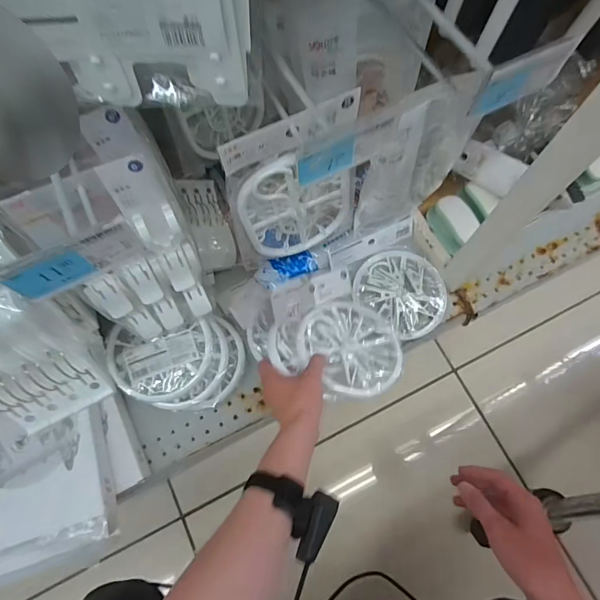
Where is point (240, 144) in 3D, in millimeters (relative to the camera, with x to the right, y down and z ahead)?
(-55, -141, 362)

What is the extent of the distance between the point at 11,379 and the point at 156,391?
0.24 meters

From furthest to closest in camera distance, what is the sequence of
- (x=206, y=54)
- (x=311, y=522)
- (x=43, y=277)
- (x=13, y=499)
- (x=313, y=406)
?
(x=13, y=499) → (x=313, y=406) → (x=311, y=522) → (x=206, y=54) → (x=43, y=277)

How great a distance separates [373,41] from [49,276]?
0.43 m

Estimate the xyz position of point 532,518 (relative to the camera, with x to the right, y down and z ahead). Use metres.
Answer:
(0.233, 0.219, 0.398)

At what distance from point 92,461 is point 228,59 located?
0.56 m

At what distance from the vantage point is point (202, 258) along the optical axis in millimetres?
671

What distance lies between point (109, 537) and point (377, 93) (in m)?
0.71

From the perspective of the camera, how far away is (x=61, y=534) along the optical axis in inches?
21.49

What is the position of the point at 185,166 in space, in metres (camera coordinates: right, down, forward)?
(-0.180, -0.208, 0.621)

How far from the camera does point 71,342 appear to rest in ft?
1.39

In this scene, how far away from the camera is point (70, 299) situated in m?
0.46

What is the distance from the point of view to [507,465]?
761 mm

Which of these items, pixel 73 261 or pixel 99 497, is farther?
pixel 99 497

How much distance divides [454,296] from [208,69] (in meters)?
0.56

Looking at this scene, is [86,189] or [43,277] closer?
[43,277]

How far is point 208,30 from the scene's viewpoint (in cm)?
26.5

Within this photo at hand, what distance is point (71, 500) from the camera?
0.56 meters

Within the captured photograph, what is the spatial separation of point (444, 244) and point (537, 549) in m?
0.46

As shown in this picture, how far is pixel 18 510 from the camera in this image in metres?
0.55

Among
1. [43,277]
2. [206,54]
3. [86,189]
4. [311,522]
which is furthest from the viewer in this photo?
[311,522]

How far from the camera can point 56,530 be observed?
0.54 metres
